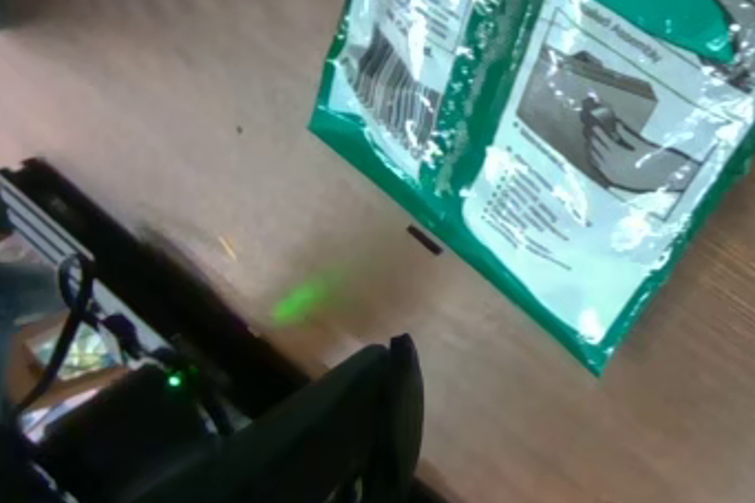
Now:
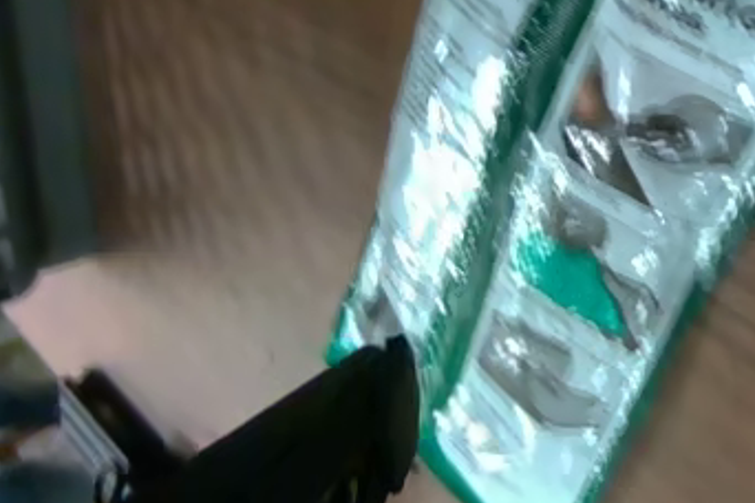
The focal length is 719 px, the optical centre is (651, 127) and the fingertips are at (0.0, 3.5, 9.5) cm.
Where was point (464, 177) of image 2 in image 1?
out of view
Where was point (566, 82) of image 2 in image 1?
out of view
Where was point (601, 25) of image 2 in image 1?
out of view
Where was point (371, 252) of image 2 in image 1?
out of view
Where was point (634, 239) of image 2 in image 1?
out of view
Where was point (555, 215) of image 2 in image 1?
out of view
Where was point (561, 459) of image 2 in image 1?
[627, 229]
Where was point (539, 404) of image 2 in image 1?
[603, 165]
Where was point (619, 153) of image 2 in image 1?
out of view
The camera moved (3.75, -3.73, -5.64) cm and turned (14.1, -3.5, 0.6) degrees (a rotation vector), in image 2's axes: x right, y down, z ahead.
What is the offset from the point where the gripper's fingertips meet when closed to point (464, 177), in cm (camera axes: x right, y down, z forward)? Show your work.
Same point in image 1: out of view, so can't triangulate
Depth by eye ~ 24.4 cm
Right of the camera = (x - centre x) * depth / focal length = (464 - 651) * 24.4 / 719 = -6.3 cm
Down from the camera = (y - centre y) * depth / focal length = (177 - 127) * 24.4 / 719 = 1.7 cm
Offset = (right, down, depth) - fingertips = (-6.3, 1.7, 24.4) - (0.0, 3.5, 9.5) = (-6.3, -1.8, 14.9) cm
Between the fingers? no
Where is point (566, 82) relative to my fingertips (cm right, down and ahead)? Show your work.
Same point in image 1: out of view, so can't triangulate
Depth by eye ~ 21.3 cm
Right of the camera = (x - centre x) * depth / focal length = (566 - 651) * 21.3 / 719 = -2.5 cm
Down from the camera = (y - centre y) * depth / focal length = (82 - 127) * 21.3 / 719 = -1.3 cm
Offset = (right, down, depth) - fingertips = (-2.5, -1.3, 21.3) - (0.0, 3.5, 9.5) = (-2.5, -4.8, 11.8) cm
Between the fingers? no
